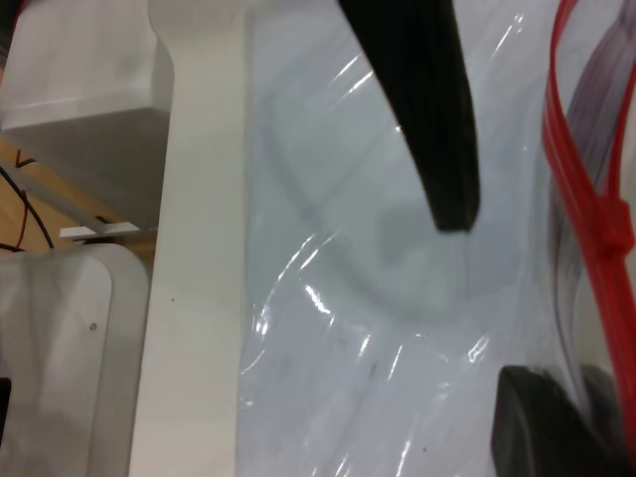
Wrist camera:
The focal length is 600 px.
<question>Quick check: how far is the point at [195, 323] from the point at [57, 415]? (Unit: millimeters)</question>
<answer>492</answer>
<question>Which is more close to camera, the point at [427, 414] or the point at [57, 415]?</question>
<answer>point at [427, 414]</answer>
<question>How far from the point at [389, 266] is the point at [154, 412]? (Unit: millimeters)</question>
<answer>135</answer>
